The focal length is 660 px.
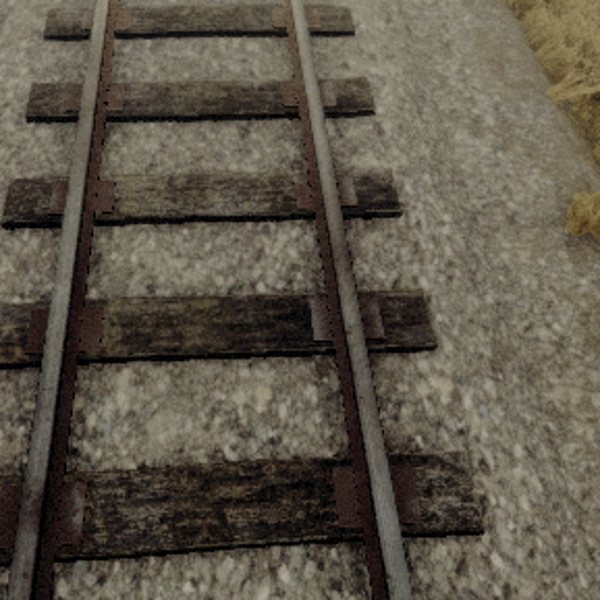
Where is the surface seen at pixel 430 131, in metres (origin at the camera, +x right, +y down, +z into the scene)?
(0.95, -1.24, 4.91)

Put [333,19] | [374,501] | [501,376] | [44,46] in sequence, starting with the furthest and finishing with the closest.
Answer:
[333,19] > [44,46] > [501,376] > [374,501]

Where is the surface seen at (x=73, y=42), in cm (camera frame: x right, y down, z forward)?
(-181, -205, 513)

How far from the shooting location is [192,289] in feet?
12.6

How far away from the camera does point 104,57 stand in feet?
16.1

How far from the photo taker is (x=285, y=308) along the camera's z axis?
3752mm

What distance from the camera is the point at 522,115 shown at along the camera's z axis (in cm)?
523

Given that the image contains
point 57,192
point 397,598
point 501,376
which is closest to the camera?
point 397,598

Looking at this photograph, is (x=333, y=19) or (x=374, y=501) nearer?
(x=374, y=501)

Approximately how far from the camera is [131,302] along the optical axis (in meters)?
3.70

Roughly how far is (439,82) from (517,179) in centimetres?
117

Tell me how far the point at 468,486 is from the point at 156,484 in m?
1.48

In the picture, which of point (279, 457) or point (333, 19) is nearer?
point (279, 457)

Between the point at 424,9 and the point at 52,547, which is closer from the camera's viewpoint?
the point at 52,547

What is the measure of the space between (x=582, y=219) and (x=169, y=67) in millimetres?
3177

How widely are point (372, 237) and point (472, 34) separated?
2752 mm

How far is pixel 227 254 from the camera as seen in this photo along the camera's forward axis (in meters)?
4.01

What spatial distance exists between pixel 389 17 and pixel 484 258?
262 cm

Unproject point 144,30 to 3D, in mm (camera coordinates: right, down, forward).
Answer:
(-1258, -2167, 5199)

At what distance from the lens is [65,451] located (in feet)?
10.4

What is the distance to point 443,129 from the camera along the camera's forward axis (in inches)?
198

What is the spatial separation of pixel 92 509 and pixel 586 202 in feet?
11.4

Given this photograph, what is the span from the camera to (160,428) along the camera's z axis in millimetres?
3342
